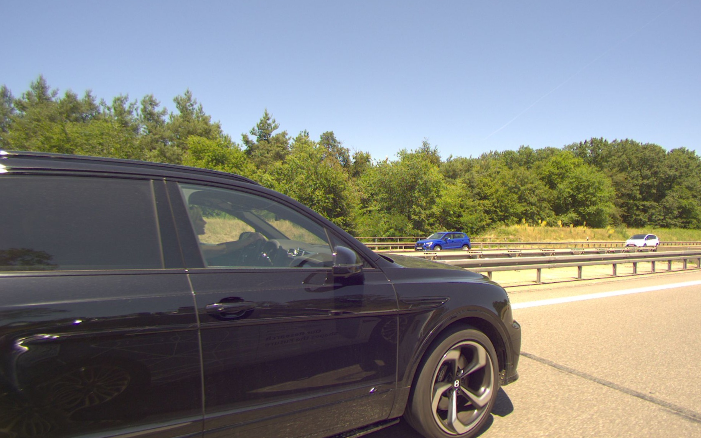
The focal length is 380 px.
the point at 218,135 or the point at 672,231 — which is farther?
the point at 672,231

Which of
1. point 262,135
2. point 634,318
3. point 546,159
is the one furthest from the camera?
point 546,159

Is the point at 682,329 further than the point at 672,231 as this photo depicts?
No

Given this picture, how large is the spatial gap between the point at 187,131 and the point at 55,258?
153 ft

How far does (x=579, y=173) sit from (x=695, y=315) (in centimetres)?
7015

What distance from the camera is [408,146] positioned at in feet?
177

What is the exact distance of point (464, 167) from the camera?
214ft

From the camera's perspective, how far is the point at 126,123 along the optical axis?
4196cm

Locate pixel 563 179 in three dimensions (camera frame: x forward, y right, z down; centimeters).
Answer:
(6939, 3958, -706)

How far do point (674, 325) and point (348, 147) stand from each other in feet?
232

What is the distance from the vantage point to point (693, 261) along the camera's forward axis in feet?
51.0

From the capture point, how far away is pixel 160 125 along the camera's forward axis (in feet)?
143

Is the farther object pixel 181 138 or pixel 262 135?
pixel 262 135

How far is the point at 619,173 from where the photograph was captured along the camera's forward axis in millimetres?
78592

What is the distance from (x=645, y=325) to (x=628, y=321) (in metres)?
0.27

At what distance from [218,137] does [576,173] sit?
199 ft

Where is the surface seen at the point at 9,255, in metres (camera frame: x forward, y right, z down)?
(2.40, -2.13, 0.22)

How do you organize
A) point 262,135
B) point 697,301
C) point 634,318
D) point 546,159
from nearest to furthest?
1. point 634,318
2. point 697,301
3. point 262,135
4. point 546,159

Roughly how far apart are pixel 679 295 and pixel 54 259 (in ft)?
35.8

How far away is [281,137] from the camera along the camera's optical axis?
4655 cm

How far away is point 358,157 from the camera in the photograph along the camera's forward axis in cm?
7899

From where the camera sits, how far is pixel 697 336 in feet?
17.0

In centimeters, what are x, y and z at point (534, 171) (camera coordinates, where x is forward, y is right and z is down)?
(6829, 3356, -826)
